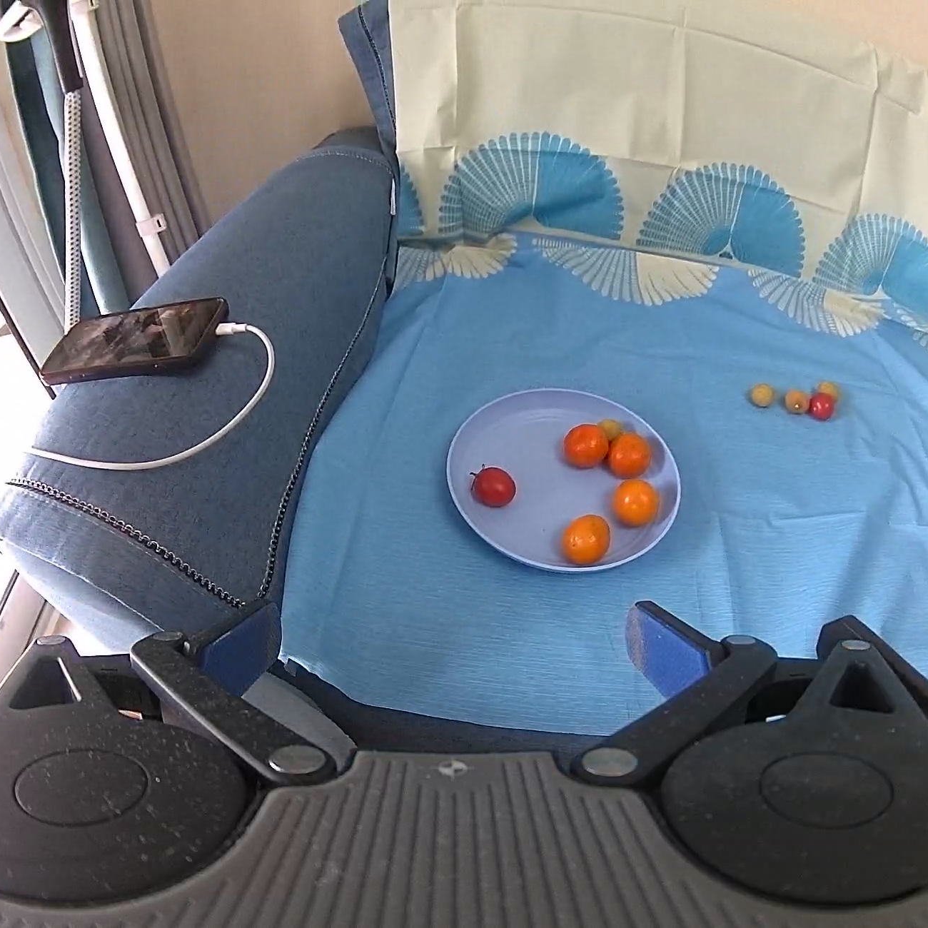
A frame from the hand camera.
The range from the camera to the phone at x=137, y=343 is 33 cm.
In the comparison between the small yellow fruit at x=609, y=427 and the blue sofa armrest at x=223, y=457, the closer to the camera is the blue sofa armrest.
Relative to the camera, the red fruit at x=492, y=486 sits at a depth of 42 cm.
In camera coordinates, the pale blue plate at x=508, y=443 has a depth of 47 cm.
